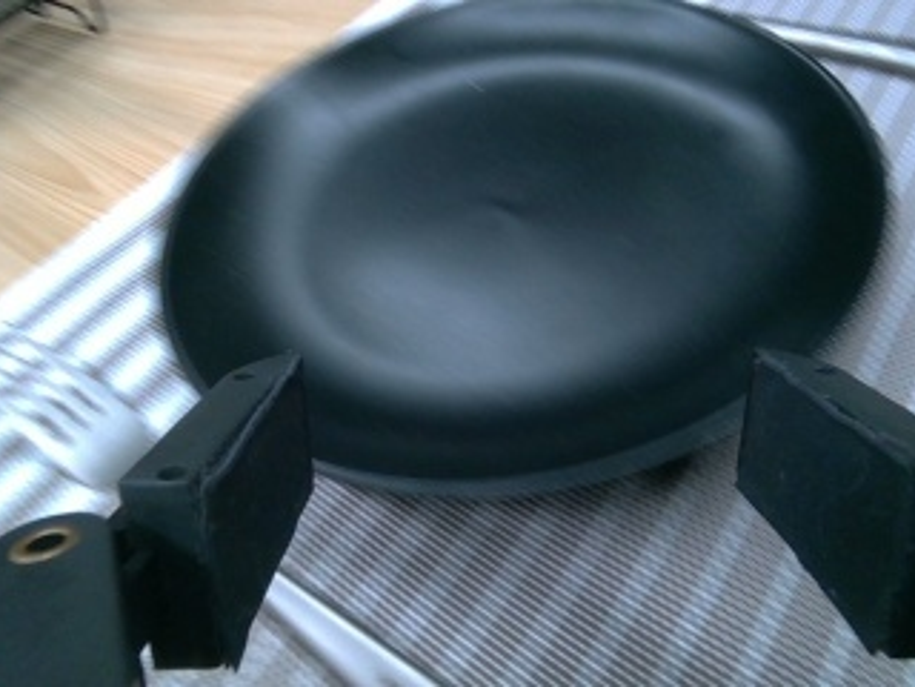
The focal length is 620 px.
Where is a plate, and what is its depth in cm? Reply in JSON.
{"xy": [538, 204], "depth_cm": 21.8}
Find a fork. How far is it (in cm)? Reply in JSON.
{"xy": [84, 427], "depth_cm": 19.4}
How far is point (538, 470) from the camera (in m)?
0.133
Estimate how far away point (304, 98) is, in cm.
23.9
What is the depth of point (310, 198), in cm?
22.5
